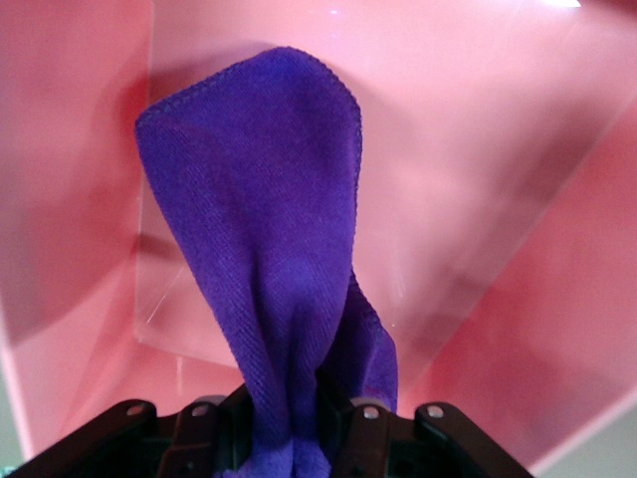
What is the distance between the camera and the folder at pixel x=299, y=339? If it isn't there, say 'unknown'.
unknown
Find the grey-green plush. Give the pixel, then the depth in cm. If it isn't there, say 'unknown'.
unknown
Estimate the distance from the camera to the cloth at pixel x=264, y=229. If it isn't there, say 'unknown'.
Roughly 12.7 cm.
